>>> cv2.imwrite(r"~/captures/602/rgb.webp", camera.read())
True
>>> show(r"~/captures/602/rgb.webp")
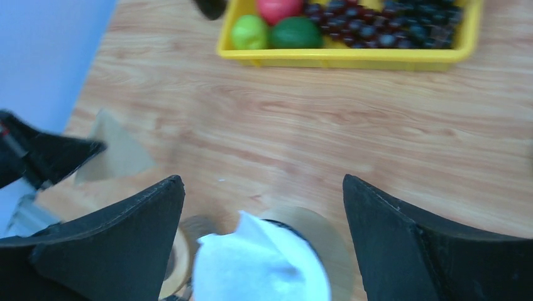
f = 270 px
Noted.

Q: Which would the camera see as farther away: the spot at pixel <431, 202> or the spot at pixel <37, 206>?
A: The spot at pixel <37, 206> sits farther back.
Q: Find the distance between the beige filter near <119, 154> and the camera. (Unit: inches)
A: 15.3 inches.
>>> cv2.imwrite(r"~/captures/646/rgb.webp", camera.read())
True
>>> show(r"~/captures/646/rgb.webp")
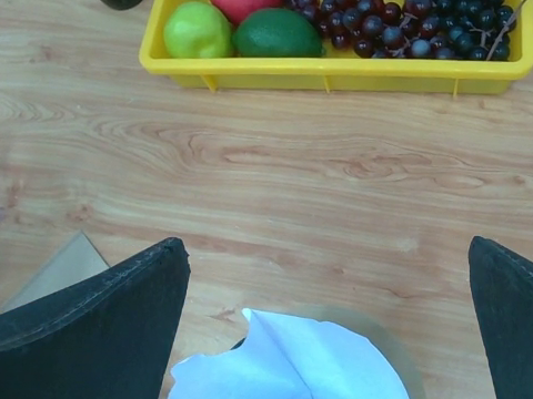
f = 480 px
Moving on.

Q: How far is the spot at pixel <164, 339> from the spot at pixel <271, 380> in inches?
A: I get 4.6 inches.
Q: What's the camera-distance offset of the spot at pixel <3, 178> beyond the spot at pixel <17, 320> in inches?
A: 18.7 inches more distance.
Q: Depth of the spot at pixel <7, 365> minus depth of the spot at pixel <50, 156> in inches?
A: About -19.1 inches.
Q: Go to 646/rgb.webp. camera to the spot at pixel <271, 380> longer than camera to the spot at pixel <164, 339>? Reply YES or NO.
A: YES
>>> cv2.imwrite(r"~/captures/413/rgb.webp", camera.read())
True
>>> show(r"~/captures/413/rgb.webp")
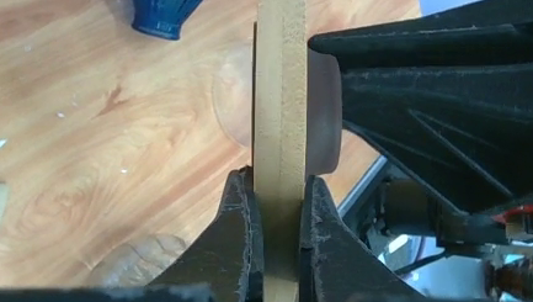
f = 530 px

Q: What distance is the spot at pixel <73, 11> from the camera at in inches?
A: It's 12.2 inches away.
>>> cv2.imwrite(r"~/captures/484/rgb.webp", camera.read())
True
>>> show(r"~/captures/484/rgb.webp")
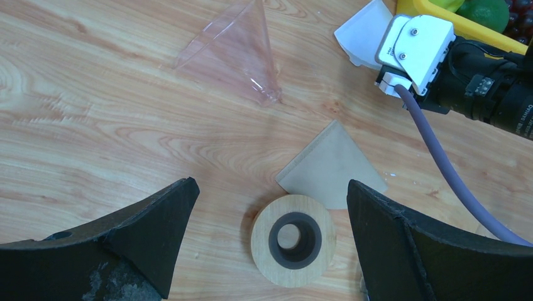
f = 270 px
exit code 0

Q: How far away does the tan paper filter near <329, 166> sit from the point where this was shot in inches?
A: About 13.5 inches.
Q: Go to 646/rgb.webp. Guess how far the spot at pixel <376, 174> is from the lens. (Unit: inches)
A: Estimated at 17.5 inches.
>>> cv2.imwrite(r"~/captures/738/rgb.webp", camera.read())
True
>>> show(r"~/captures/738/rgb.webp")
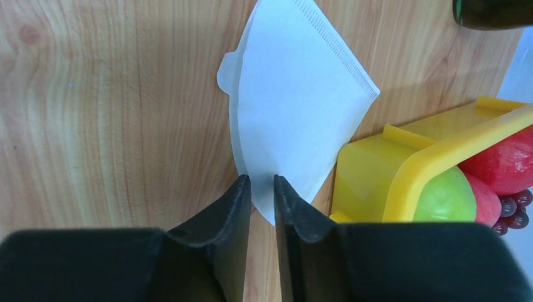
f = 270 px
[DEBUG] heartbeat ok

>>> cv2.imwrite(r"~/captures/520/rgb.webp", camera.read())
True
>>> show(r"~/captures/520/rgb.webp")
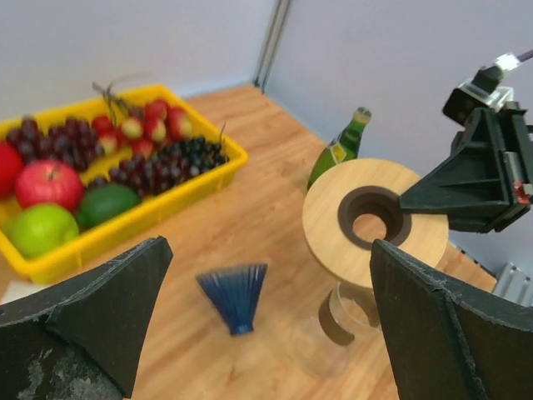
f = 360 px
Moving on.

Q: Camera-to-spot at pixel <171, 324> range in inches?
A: 17.5 inches from the camera.
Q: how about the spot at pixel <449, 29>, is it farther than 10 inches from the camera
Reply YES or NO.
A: YES
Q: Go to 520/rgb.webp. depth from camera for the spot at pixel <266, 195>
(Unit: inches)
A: It's roughly 25.9 inches from the lens.
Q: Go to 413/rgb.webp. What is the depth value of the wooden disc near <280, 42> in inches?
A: Somewhere near 4.7 inches.
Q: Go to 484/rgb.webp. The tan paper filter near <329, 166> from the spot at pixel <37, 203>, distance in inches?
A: Looks like 12.2 inches.
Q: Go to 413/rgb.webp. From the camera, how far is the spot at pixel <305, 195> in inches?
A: Roughly 4.8 inches from the viewpoint.
